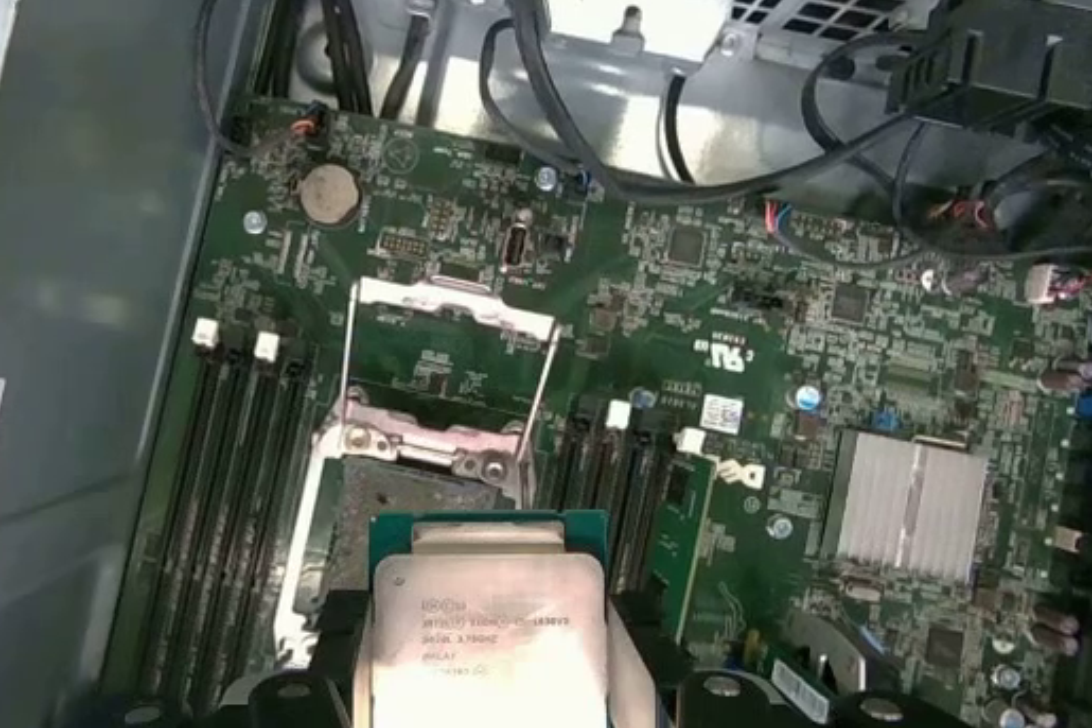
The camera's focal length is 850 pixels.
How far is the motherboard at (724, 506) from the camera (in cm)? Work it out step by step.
True size ≈ 30.3 cm
Edges: (165, 388), (1051, 576)
Size in the image = √((1051 − 165)² + (576 − 388)²) = 906 px
Depth = focal length × true size ÷ size in the image = 850 × 30.3 ÷ 906 = 28.4 cm
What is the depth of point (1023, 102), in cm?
21.7
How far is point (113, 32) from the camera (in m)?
0.198
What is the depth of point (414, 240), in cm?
28.8
